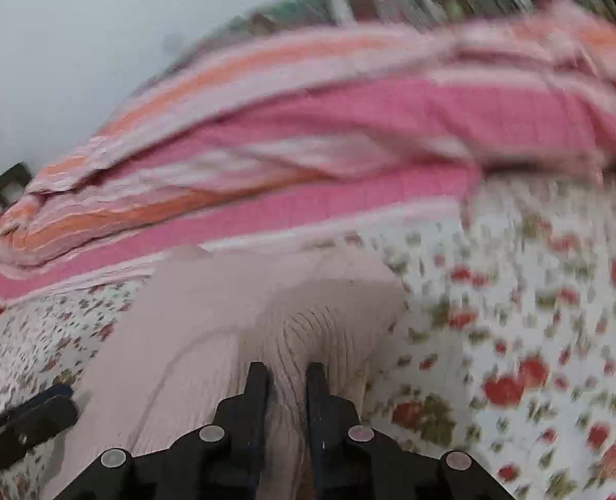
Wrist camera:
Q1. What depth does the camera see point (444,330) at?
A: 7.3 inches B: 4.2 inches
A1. A

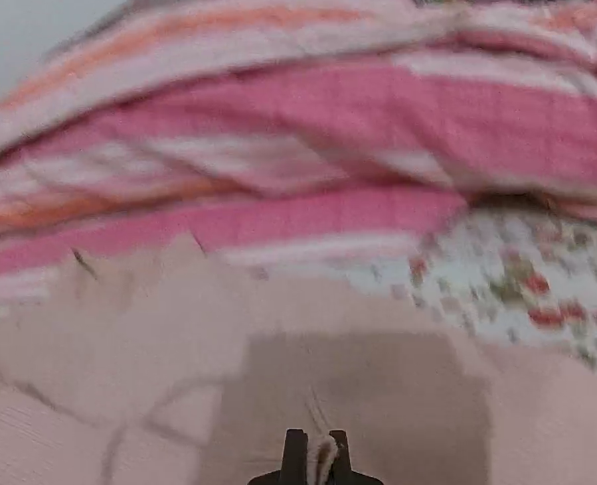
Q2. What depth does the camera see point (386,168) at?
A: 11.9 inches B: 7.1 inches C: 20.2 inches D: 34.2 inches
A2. A

